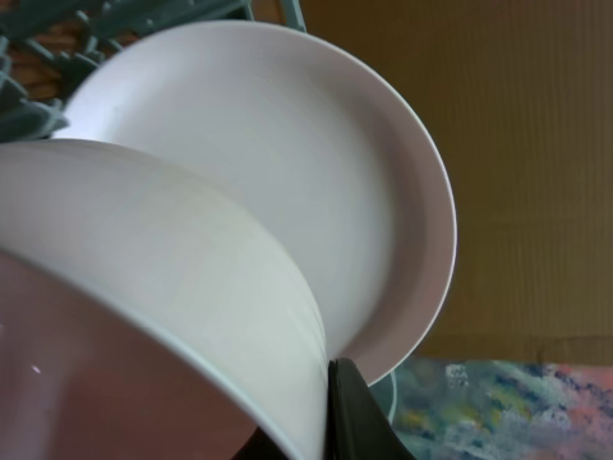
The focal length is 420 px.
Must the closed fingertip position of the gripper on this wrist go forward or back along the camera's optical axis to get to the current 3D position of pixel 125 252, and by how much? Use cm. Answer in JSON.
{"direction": "back", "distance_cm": 3.3}

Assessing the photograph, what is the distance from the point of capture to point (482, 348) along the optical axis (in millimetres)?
561

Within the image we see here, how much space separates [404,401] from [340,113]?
61.5 cm

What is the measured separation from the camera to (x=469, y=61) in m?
0.416

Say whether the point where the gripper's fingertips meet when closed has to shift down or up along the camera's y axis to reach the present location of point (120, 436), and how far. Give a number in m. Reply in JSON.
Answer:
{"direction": "down", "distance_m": 0.026}

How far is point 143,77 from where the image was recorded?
16.6 centimetres

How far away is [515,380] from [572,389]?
0.072 metres

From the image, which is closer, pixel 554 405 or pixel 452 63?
pixel 452 63

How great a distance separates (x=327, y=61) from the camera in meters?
0.159

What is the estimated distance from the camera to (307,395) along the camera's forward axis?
2.83 inches

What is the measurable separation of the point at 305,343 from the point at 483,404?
64.3 cm

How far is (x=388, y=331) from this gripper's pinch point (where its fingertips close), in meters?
0.116

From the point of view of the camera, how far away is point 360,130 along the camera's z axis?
17.7 cm

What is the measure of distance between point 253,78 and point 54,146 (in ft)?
0.344

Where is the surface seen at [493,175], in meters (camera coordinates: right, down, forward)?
(0.210, -0.061, 0.455)

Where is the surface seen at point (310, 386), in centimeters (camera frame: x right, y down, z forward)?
(0.1, 2.8, 7.5)

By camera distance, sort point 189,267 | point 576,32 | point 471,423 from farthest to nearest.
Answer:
point 471,423 > point 576,32 > point 189,267

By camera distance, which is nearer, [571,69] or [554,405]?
[571,69]

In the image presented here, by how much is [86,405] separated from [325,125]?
0.438ft

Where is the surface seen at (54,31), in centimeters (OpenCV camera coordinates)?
(-13.7, -10.8, 22.8)

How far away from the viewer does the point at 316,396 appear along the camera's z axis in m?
0.075

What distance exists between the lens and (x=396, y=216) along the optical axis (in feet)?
0.626

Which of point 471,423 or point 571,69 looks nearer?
point 571,69

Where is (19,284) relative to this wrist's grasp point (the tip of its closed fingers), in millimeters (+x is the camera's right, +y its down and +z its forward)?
(-80, -20, 18)

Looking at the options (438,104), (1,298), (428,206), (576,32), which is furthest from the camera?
(438,104)

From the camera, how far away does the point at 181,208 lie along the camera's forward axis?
7.6 centimetres

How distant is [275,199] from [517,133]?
0.342m
